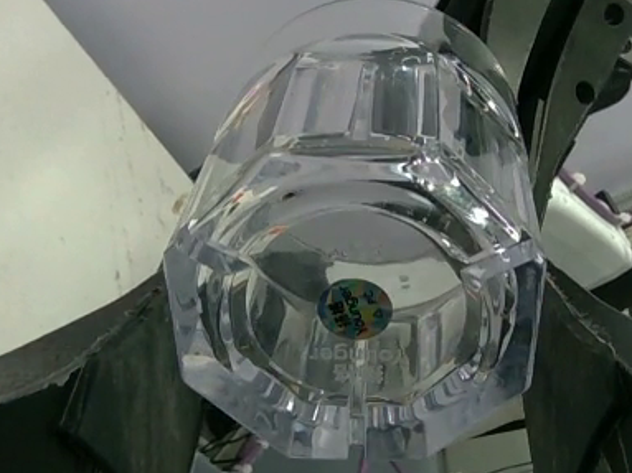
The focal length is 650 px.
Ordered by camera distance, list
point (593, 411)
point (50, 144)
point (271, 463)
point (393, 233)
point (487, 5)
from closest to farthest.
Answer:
point (593, 411) < point (393, 233) < point (487, 5) < point (50, 144) < point (271, 463)

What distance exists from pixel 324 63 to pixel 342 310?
54 millimetres

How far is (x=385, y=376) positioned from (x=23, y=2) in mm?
599

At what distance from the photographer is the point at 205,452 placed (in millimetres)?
537

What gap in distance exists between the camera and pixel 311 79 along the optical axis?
0.131 metres

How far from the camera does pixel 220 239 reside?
11.2cm

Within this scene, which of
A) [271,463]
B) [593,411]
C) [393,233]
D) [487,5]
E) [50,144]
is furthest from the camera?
[271,463]

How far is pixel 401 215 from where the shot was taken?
0.107 meters

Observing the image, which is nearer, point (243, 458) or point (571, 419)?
point (571, 419)

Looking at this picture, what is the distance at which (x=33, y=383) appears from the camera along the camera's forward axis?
81 millimetres

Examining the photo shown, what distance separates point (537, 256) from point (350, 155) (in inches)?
1.43

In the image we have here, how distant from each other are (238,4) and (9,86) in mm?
246

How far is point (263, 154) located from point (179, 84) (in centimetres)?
64.5

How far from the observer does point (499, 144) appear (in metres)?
0.126

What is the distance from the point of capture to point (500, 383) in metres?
0.118

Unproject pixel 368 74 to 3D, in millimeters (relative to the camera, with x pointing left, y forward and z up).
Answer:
(-11, 130, 33)

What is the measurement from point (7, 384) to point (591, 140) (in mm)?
764

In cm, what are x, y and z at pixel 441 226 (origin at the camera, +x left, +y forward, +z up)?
(-2.1, 10.7, 0.2)

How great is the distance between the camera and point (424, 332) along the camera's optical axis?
4.68 inches

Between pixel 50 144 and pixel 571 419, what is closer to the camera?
pixel 571 419

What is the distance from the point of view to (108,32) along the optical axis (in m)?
0.694

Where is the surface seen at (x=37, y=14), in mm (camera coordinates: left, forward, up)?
(254, 609, 205)

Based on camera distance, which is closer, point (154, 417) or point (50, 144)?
point (154, 417)
